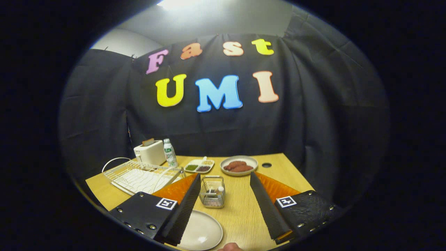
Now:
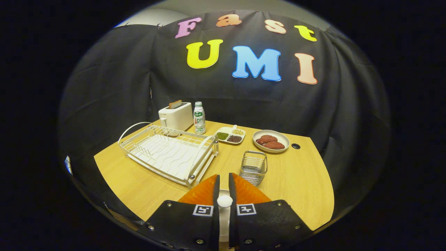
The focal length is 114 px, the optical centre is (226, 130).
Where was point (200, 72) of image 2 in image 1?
[169, 110]
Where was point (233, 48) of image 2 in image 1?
[195, 82]
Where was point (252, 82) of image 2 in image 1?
[215, 113]
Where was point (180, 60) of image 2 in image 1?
[151, 98]
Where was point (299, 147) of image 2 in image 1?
[270, 165]
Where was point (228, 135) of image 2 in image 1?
[197, 166]
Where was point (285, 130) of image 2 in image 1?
[255, 152]
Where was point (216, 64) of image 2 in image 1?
[182, 101]
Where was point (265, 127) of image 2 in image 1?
[235, 154]
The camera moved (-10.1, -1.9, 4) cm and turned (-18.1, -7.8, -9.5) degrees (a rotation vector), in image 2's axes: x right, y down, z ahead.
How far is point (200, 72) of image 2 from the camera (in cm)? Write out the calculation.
Same point in image 1: (169, 110)
Lens distortion: too large to triangulate
Estimated depth ≈ 71.6 cm
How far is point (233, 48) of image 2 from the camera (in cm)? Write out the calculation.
Same point in image 1: (195, 82)
Lens distortion: too large to triangulate
Estimated depth ≈ 58.8 cm
